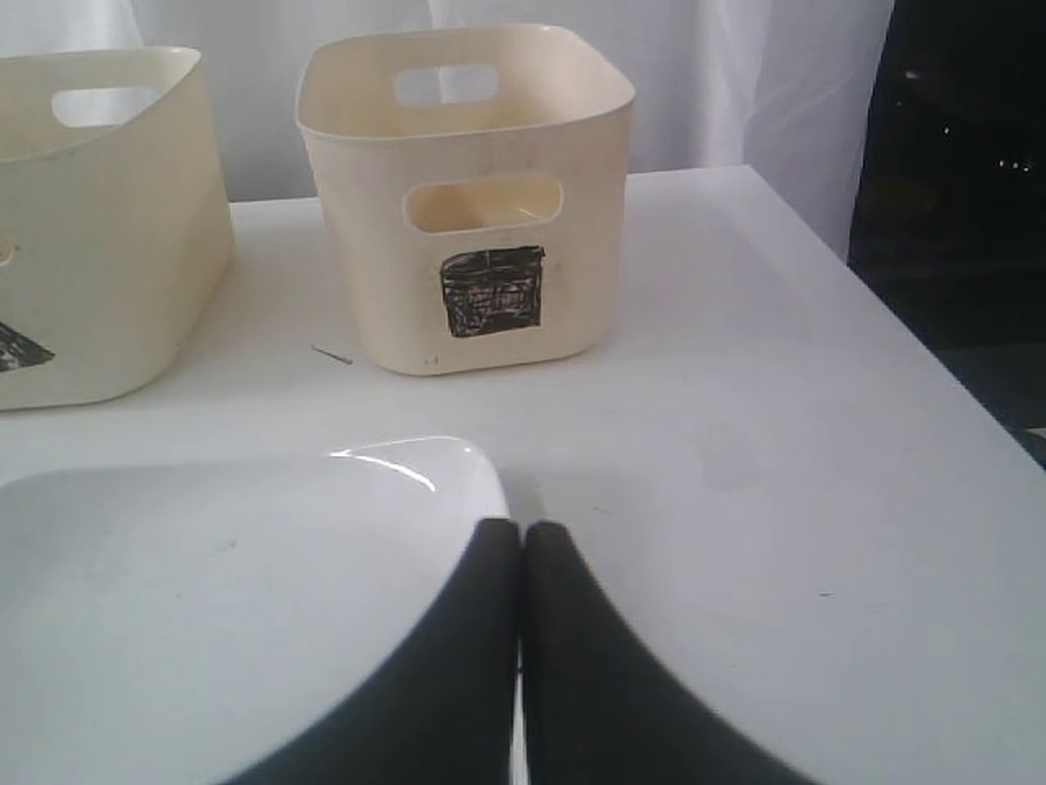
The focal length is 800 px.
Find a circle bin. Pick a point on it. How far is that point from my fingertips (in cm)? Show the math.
Where the fingertips would meet: pixel (517, 570), depth ≈ 12.0 cm
Circle bin: pixel (474, 211), depth ≈ 61.2 cm
Ahead = object depth - fingertip depth = 61.2 - 12.0 = 49.2 cm
Right of the fingertips ≈ -3.5 cm
Down from the fingertips ≈ -14.2 cm
Distance = sqrt(ahead^2 + right^2 + down^2) = sqrt(49.2^2 + (-3.5)^2 + (-14.2)^2) = 51.3 cm
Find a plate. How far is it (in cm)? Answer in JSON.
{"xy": [193, 609], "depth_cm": 33.1}
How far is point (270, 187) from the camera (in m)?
0.768
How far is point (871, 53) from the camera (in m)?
0.744
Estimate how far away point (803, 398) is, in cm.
42.4
